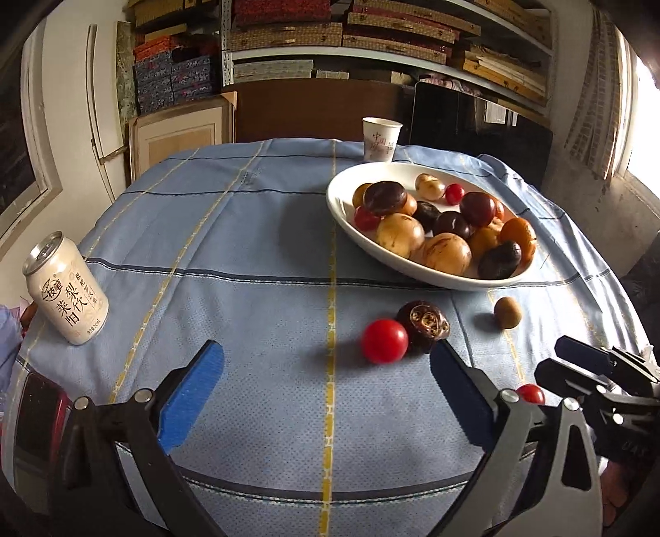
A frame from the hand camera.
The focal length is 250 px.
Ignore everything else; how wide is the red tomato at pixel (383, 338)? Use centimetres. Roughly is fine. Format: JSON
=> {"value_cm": 3}
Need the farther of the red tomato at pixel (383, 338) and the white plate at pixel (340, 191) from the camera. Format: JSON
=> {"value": "white plate"}
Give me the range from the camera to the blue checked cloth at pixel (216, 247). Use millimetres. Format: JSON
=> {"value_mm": 244}
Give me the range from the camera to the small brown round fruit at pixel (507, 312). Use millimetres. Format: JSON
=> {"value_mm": 173}
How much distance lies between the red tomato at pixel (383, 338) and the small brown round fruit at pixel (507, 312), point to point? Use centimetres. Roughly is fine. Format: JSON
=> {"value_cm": 12}
